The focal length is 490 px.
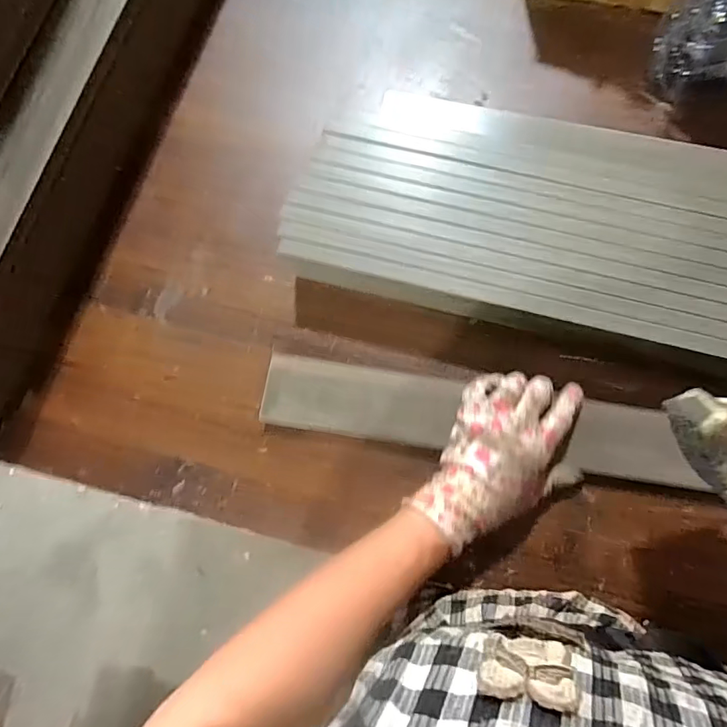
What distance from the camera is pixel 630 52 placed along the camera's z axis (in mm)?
476

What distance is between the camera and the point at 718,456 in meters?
0.263

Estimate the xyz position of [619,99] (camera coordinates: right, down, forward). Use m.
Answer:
(0.274, -0.281, 0.482)

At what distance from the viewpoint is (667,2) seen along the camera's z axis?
1.492 ft

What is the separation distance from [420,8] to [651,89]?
0.266 m

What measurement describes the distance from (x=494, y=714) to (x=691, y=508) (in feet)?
0.993

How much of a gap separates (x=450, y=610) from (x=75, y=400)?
1.305 feet

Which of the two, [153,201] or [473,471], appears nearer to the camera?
[473,471]

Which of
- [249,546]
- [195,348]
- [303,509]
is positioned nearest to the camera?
[303,509]

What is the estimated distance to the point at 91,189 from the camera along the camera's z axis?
0.508 m

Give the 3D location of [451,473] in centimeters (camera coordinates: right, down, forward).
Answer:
(7.6, 9.2, 40.0)

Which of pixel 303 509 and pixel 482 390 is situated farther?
pixel 303 509

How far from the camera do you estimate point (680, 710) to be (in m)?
0.204

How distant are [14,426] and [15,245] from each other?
0.176 m

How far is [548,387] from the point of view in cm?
39.6

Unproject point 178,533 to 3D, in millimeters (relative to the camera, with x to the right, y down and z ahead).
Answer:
(-450, 426, 1297)

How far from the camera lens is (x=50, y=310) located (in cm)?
51.9

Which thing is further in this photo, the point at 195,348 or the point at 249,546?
the point at 249,546

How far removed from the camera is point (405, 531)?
1.217 feet

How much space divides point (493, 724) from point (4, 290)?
1.596ft

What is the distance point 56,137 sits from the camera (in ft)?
1.494

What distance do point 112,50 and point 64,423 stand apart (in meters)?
0.347

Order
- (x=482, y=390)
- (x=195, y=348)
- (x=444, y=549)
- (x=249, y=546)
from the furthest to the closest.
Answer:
(x=249, y=546) → (x=195, y=348) → (x=482, y=390) → (x=444, y=549)
